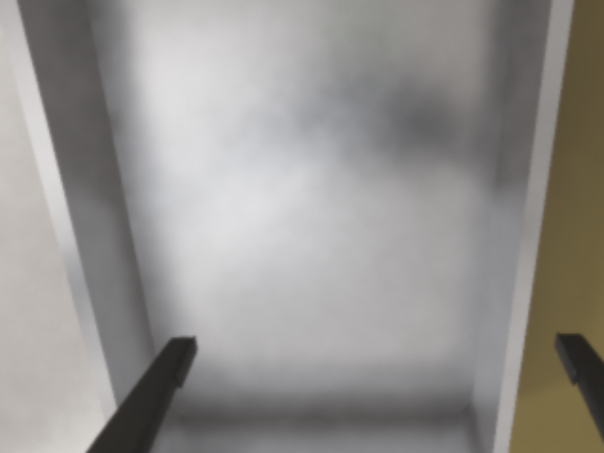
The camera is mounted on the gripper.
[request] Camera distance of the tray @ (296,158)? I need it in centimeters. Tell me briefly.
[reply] It's roughly 19.8 centimetres from the lens.
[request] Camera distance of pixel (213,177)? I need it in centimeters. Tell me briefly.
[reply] It's roughly 20.5 centimetres from the lens.
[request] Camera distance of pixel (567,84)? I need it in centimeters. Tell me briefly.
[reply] It's roughly 17.7 centimetres from the lens.
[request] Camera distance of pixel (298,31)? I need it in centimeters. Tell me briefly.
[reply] It's roughly 17.6 centimetres from the lens.
